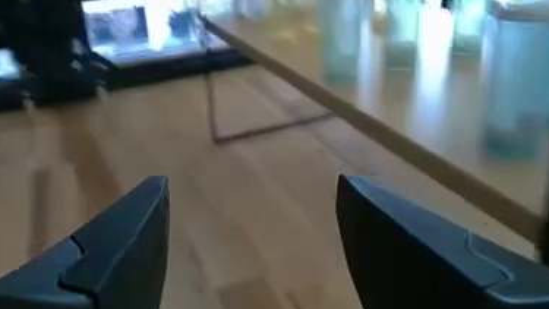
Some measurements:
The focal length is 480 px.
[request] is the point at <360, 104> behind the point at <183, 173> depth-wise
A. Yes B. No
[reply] B
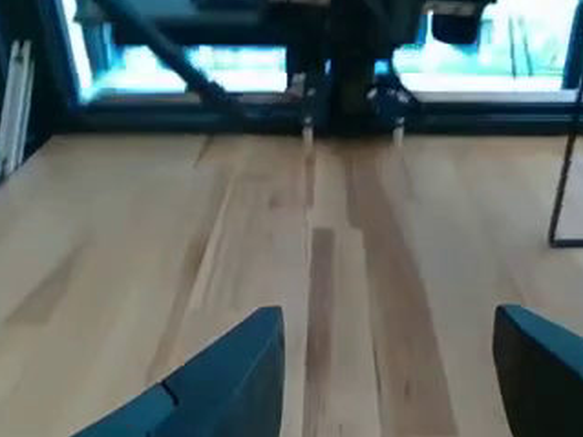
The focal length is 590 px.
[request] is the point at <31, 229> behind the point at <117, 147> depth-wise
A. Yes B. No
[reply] B
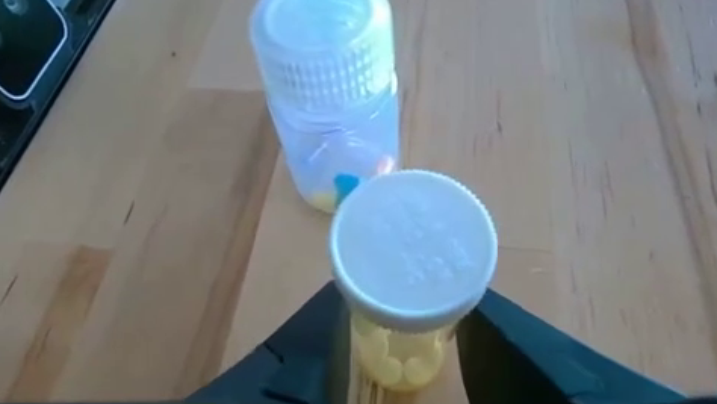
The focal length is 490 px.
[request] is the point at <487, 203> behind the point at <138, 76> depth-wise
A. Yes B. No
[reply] B
